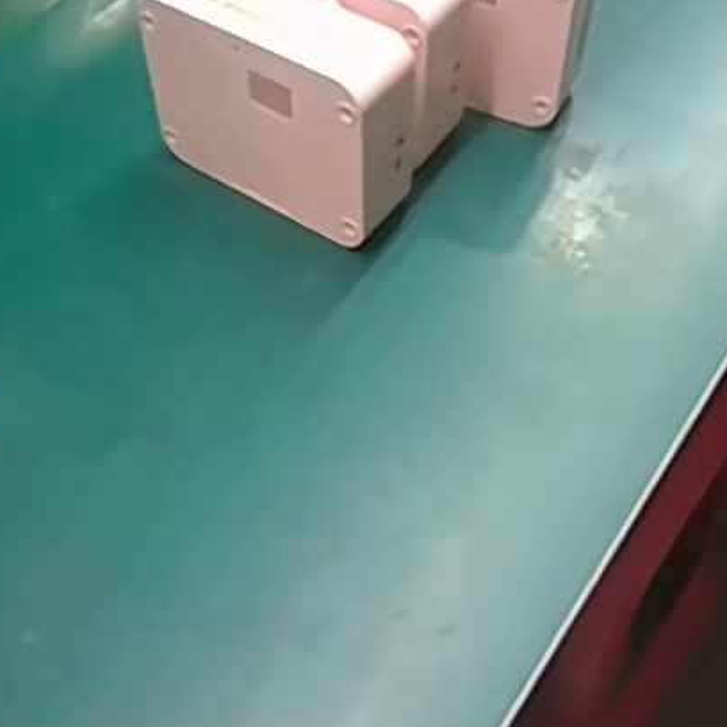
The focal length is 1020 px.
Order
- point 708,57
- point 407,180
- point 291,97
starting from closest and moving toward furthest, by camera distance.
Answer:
point 291,97 < point 407,180 < point 708,57

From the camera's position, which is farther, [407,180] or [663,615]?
[663,615]

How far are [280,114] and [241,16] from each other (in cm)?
4.5

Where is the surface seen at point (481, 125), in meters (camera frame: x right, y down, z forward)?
(0.062, -0.125, 0.538)

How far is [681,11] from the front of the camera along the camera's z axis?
933 mm

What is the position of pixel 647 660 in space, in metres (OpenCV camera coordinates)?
(0.263, 0.275, 0.964)

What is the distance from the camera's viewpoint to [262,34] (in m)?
0.431

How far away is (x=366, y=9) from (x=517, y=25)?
83 mm

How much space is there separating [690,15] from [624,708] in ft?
2.074

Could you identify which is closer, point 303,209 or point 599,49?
point 303,209

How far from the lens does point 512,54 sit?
1.652 ft

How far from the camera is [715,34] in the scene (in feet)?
3.023

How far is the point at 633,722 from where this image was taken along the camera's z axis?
0.966m

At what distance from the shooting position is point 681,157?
0.961 meters

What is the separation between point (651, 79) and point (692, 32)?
0.054m

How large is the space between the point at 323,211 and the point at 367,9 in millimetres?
90

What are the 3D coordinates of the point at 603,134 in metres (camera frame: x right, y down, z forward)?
(0.232, -0.222, 0.998)

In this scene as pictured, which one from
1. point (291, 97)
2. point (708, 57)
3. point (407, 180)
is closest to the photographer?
point (291, 97)

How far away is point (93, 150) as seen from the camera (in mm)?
543

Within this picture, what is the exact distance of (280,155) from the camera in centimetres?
45.7

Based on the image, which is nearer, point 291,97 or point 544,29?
point 291,97

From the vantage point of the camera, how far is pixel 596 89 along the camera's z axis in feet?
3.275

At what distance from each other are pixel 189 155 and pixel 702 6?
1.995 ft
